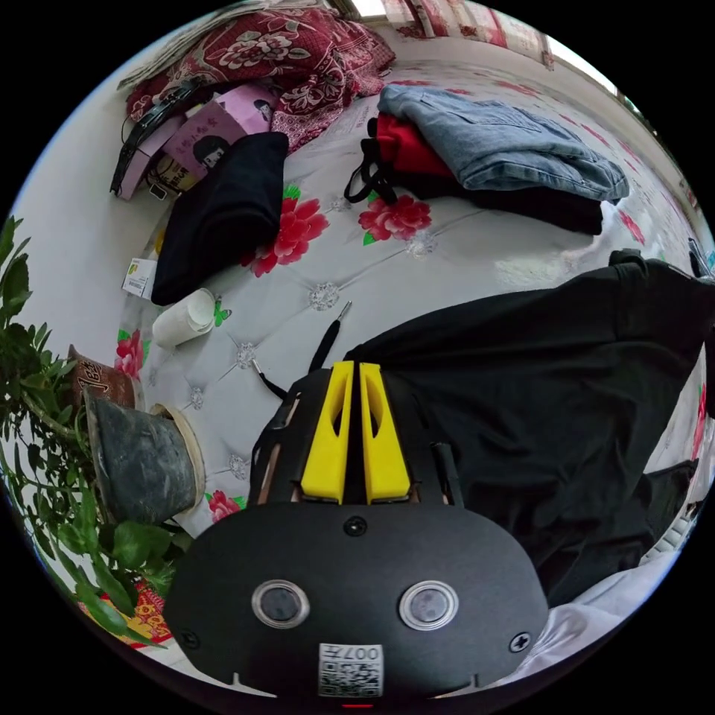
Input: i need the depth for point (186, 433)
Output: 9.2in
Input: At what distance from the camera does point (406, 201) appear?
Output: 8.1in
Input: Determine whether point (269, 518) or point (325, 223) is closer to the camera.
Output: Point (269, 518)
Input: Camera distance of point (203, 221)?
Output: 6.7in
